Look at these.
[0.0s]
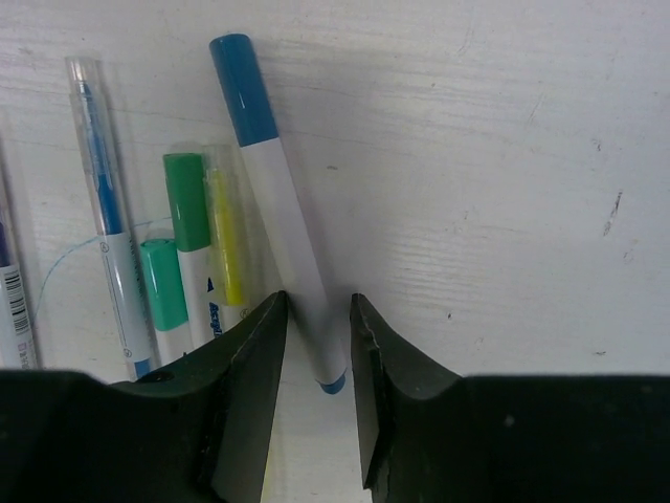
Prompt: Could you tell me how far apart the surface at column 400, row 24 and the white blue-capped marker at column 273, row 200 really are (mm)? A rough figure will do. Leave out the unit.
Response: 65

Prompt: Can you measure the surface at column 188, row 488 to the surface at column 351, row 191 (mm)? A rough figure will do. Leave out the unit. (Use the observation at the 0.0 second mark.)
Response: 98

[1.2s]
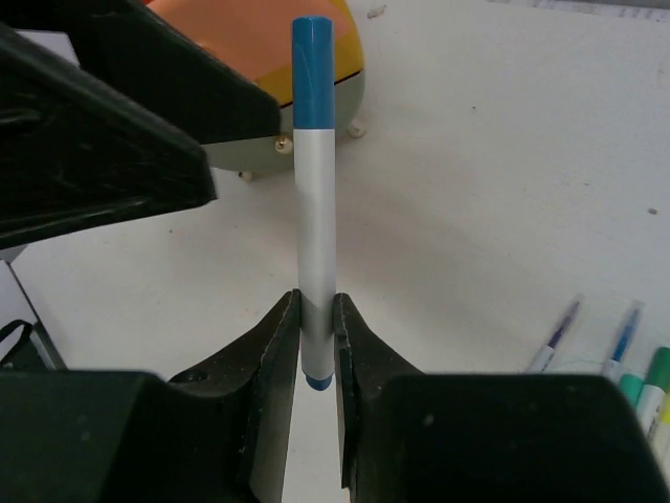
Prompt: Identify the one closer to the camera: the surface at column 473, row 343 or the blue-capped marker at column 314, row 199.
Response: blue-capped marker at column 314, row 199

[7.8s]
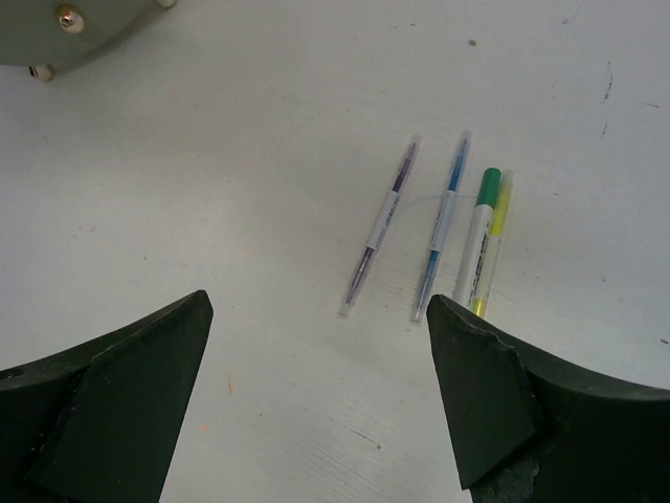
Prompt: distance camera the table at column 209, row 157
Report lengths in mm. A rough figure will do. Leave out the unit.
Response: 369

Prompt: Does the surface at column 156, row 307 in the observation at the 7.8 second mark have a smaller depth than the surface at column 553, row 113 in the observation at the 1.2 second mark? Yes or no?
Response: Yes.

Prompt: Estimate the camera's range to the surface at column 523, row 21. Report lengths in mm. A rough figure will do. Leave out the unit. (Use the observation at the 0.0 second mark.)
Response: 119

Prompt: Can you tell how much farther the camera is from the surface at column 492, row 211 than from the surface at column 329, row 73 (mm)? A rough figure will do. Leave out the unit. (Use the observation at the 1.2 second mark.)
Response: 274

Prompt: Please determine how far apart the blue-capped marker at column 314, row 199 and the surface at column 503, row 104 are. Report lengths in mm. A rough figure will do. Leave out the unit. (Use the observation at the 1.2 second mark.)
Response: 400

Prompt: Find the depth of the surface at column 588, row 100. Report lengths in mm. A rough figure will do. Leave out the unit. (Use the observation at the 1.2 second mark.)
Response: 410

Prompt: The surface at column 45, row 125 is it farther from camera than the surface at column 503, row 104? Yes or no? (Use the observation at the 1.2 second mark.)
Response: No.

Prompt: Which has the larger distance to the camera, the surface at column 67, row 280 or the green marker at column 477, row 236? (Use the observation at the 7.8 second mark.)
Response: surface at column 67, row 280

